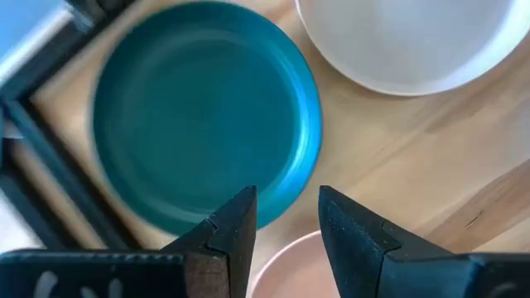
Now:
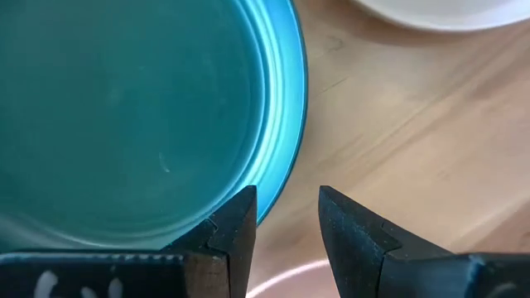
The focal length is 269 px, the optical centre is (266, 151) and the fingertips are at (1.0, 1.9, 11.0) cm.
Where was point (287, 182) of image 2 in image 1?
[308, 183]
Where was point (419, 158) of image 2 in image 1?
[395, 168]
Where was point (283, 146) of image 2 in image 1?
[307, 158]
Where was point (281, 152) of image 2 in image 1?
[306, 162]
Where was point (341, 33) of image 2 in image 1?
[344, 93]
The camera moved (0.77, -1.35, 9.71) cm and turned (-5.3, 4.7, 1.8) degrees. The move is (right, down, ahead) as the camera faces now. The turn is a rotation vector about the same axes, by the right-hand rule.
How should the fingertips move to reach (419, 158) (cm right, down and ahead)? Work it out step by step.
In image 1: (395, 168)
Lens distortion: small
With the camera's turn undone = (395, 168) rotated by (5.3, -4.7, -1.8) degrees = (369, 139)
Disparity in x = 369 − 419 = -50 px
Pixels from centre = 369 − 266 = 103 px
Depth = (focal length × move right − pixels from centre × move ahead) ÷ disparity = (269 × 0.77 − 103 × 9.71) ÷ (-50) = (207.13 − 1000.13) ÷ (-50) = -793 ÷ (-50) = 15.9 cm
Right of the camera = (x − centre x) × depth ÷ focal length = (419 − 266) × 15.9 ÷ 269 = 9.0 cm
Down from the camera = (y − centre y) × depth ÷ focal length = (158 − 151) × 15.9 ÷ 269 = 0.4 cm
From the fingertips = (right, down, depth) − fingertips = (9.0, 0.4, 15.9) − (1.0, 1.9, 11.0) = (8.0, -1.5, 4.9) cm
Between the fingers? no
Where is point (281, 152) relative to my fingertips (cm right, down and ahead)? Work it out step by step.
In image 1: (306, 162)
Lens distortion: small
With the camera's turn undone = (306, 162) rotated by (5.3, -4.7, -1.8) degrees = (284, 136)
Disparity in y = 136 − 152 = -16 px
Pixels from centre = 136 − 151 = -15 px
Depth = (focal length × move down − pixels from centre × move ahead) ÷ disparity = (269 × (-1.35) − (-15) × 9.71) ÷ (-16) = (-363.15 − (-145.65)) ÷ (-16) = -217.5 ÷ (-16) = 13.6 cm
Right of the camera = (x − centre x) × depth ÷ focal length = (281 − 266) × 13.6 ÷ 269 = 0.8 cm
Down from the camera = (y − centre y) × depth ÷ focal length = (152 − 151) × 13.6 ÷ 269 = 0.1 cm
From the fingertips = (right, down, depth) − fingertips = (0.8, 0.1, 13.6) − (1.0, 1.9, 11.0) = (-0.2, -1.8, 2.6) cm
Between the fingers? no
